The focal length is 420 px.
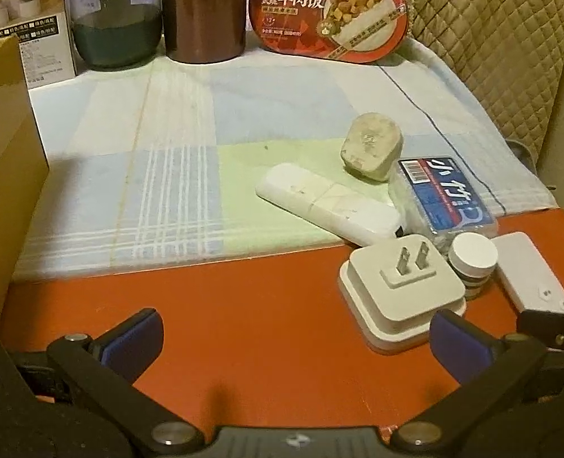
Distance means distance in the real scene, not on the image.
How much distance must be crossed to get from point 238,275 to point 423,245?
113mm

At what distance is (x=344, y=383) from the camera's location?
0.207m

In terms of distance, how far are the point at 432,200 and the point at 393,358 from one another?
0.366 ft

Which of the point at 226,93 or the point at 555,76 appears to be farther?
the point at 555,76

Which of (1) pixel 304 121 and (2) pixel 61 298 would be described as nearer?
(2) pixel 61 298

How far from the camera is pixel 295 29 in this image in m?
0.502

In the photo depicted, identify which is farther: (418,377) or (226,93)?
(226,93)

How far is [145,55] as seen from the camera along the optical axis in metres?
0.493

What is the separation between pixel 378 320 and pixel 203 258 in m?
0.118

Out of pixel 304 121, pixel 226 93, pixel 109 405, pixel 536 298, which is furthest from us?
pixel 226 93

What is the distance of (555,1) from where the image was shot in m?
0.565

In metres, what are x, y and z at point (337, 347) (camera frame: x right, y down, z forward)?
(0.030, 0.066, 0.224)

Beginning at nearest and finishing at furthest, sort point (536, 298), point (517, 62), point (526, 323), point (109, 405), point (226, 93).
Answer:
point (109, 405), point (526, 323), point (536, 298), point (226, 93), point (517, 62)

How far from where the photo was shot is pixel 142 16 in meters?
0.457

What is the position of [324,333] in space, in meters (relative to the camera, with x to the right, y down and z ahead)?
(0.023, 0.059, 0.231)

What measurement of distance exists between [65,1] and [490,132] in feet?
1.689

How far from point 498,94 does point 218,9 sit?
0.522 m

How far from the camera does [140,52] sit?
1.583 feet

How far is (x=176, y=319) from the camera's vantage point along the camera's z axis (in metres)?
0.233

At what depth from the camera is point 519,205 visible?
1.028 feet

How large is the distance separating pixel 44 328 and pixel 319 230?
0.192 meters

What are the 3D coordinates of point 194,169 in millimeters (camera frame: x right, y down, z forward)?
(-72, -48, 336)

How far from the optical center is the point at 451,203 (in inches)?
10.58
